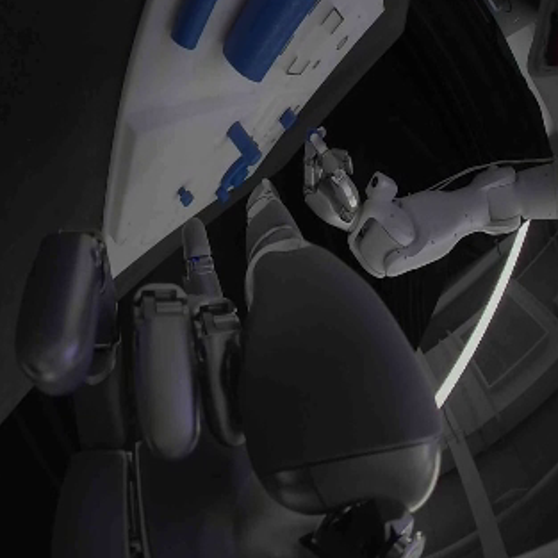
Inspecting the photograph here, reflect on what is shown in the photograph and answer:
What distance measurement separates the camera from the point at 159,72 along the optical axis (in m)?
0.11

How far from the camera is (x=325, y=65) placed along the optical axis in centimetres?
28.3

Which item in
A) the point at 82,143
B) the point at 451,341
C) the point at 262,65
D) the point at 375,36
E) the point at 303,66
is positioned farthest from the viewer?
the point at 451,341

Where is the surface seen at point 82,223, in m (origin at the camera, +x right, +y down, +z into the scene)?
(-0.156, -0.035, 0.150)

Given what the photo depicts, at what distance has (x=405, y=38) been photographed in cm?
90.1

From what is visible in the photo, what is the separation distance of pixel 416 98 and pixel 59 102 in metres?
1.42

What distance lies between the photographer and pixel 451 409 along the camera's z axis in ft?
6.52

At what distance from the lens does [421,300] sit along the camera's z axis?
1.28 m

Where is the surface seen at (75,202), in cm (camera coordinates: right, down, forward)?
(-14.4, -4.4, 12.9)

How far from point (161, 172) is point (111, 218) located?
5.4 cm

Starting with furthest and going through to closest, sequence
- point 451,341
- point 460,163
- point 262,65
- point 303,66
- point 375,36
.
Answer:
1. point 451,341
2. point 460,163
3. point 375,36
4. point 303,66
5. point 262,65

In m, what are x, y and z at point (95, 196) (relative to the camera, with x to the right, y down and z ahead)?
(-0.139, -0.050, 0.145)

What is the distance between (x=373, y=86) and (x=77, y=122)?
1.28 metres

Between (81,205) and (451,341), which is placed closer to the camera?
(81,205)

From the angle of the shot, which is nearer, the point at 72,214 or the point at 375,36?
the point at 72,214

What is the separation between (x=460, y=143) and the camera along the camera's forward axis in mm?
1031

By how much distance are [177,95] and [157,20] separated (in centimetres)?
5.7

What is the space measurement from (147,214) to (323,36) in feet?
0.70

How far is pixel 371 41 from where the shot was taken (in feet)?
1.23

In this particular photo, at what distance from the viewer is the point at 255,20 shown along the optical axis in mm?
108

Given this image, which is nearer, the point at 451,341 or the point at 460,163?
the point at 460,163

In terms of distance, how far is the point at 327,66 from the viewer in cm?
29.7

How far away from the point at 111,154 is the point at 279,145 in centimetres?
45.3
